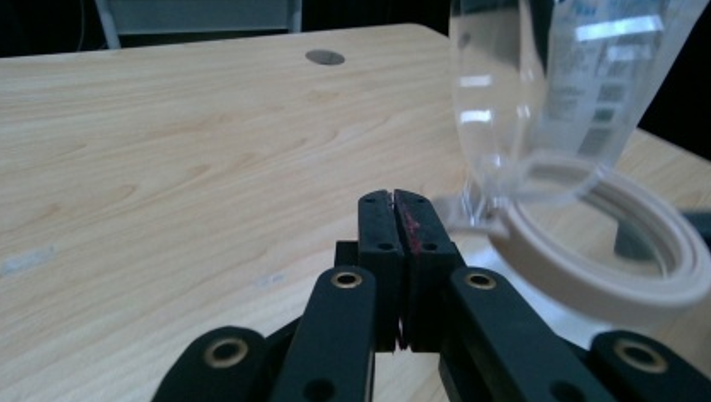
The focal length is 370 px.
(1) The lid at pixel (594, 275) is how far from the camera?
A. 11.7 cm
B. 20.8 cm
Solution: A
(2) the depth at pixel (53, 237)?
A. 14.7 cm
B. 20.7 cm
C. 7.4 cm
D. 10.5 cm
Solution: B
(3) Distance of pixel (630, 142) from the lens?
A. 40.7 cm
B. 21.2 cm
Solution: A
